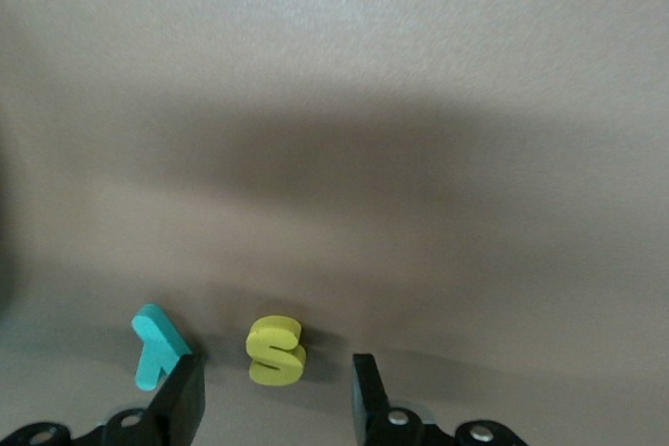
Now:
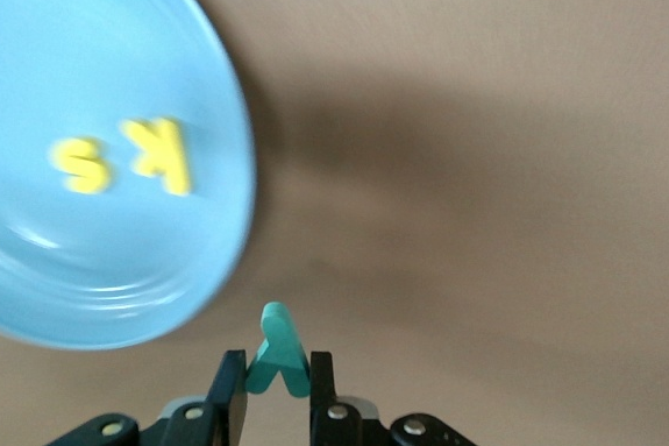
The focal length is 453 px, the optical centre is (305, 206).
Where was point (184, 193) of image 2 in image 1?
out of view
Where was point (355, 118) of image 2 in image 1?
[93, 108]
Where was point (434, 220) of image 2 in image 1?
[218, 237]
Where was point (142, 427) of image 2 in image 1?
on the gripper
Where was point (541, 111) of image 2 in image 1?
[321, 86]
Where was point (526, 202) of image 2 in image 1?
[326, 207]
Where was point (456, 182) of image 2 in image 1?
[235, 185]
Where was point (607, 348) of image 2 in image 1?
[462, 390]
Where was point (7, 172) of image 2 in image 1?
out of view
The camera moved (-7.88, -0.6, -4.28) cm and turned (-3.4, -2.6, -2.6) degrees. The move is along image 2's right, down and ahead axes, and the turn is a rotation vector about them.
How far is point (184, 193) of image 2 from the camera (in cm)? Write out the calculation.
In image 1: out of view, so can't triangulate
Depth by eye ~ 19.6 cm
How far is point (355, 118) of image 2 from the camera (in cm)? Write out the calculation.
In image 1: (93, 108)
Lens distortion: small
Without the rotation = (93, 108) rotated by (3.4, 2.6, 2.6) degrees = (120, 73)
Shift in x = 120 - 355 = -235 px
Pixels from centre = 120 - 305 = -185 px
Depth = (focal length * move right - pixels from centre * move ahead) / shift = (453 * (-7.88) - (-185) * (-4.28)) / (-235) = (-3569.64 - 791.8) / (-235) = -4361.44 / (-235) = 18.6 cm
